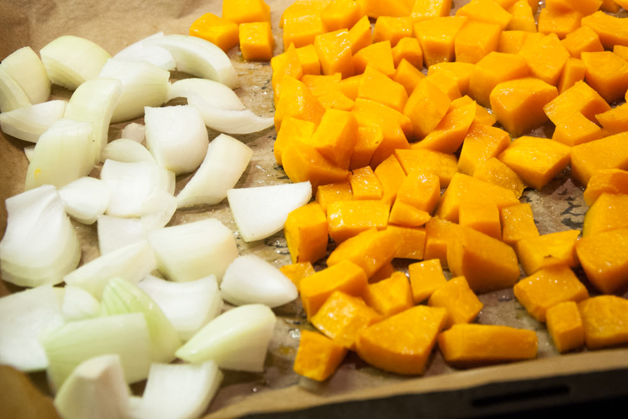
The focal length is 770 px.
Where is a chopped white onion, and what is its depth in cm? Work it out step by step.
Location: (233, 339)
Edge pixels: (178, 357), (274, 325)
Span in pixels = √((274 - 178)² + (357 - 325)²) = 101 px
True span ≈ 4.4 cm
Depth = focal length · true span / span in pixels = 770 · 4.4 / 101 = 33.5 cm
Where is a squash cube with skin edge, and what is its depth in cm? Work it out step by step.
Location: (486, 345)
Edge pixels: (438, 345), (538, 343)
Span in pixels = √((538 - 438)² + (345 - 343)²) = 100 px
True span ≈ 4.3 cm
Depth = focal length · true span / span in pixels = 770 · 4.3 / 100 = 33.1 cm
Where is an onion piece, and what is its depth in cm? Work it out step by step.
Location: (98, 344)
Edge pixels: (46, 352), (149, 339)
Span in pixels = √((149 - 46)² + (352 - 339)²) = 104 px
True span ≈ 4.4 cm
Depth = focal length · true span / span in pixels = 770 · 4.4 / 104 = 32.6 cm
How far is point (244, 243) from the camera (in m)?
0.402
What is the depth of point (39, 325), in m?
0.339
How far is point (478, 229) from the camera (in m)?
0.379
